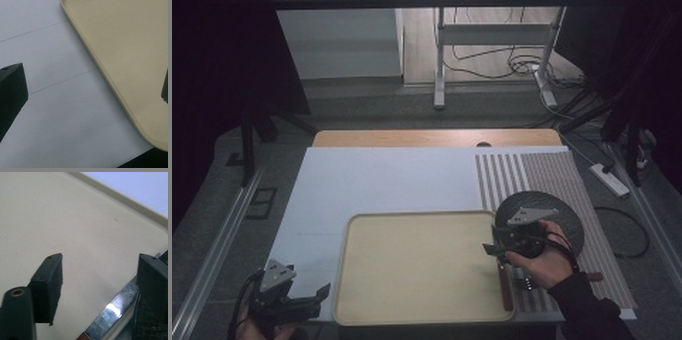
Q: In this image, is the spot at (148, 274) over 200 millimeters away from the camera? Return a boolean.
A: False
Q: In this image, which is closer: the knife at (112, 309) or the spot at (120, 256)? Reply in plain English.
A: The knife at (112, 309) is in front.
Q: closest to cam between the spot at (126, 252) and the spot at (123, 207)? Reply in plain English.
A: The spot at (126, 252) is closer to the camera.
